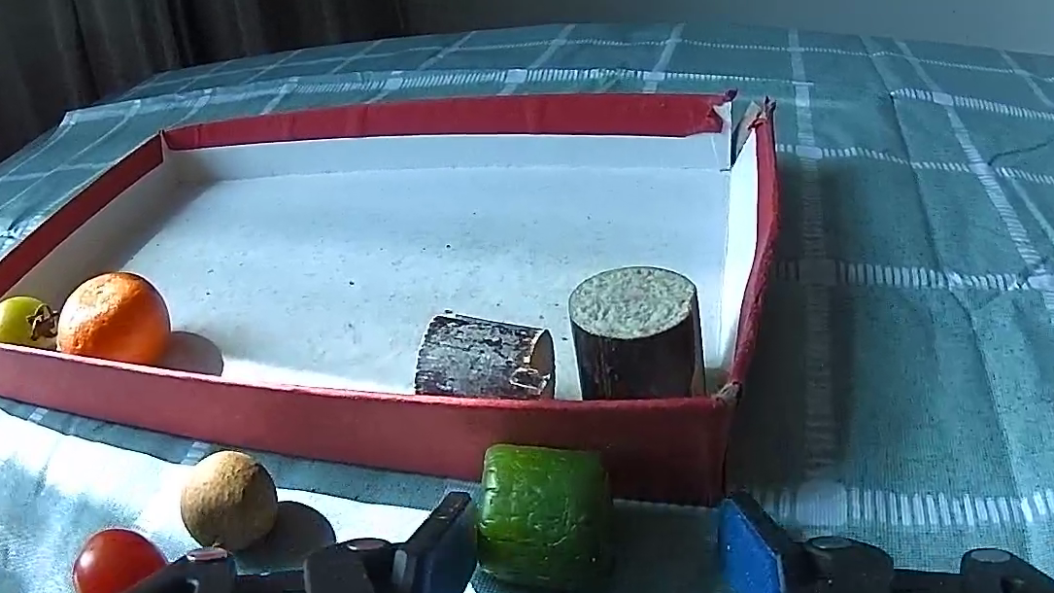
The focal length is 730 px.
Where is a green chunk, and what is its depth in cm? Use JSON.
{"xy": [544, 531], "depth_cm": 14.1}
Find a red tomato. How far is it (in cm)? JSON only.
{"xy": [112, 562], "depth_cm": 13.8}
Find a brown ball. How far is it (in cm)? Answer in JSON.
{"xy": [230, 496], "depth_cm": 15.7}
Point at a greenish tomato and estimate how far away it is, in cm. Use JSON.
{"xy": [20, 321], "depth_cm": 21.1}
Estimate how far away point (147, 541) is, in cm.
14.7
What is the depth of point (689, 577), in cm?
15.6
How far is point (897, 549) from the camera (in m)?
0.156
